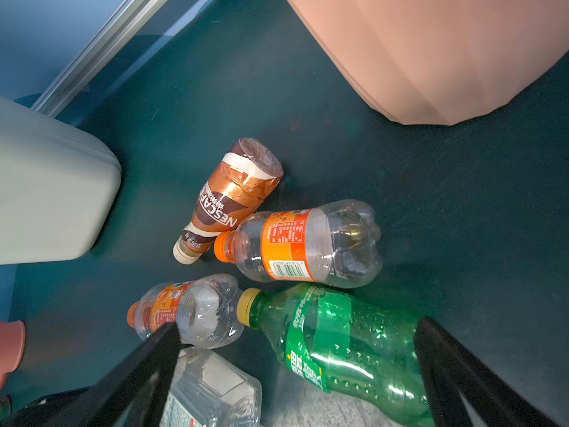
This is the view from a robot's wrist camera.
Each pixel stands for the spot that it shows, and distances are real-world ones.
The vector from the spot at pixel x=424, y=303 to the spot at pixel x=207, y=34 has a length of 46.5 cm.
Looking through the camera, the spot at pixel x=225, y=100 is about 33.8 cm away.
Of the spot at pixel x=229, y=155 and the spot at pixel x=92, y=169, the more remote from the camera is the spot at pixel x=92, y=169.
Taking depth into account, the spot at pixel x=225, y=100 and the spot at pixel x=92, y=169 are 24.2 cm apart.
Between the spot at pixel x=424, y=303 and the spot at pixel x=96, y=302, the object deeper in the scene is the spot at pixel x=96, y=302.
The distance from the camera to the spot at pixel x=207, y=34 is 38.7 cm.
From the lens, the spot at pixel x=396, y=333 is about 14.7 cm away.
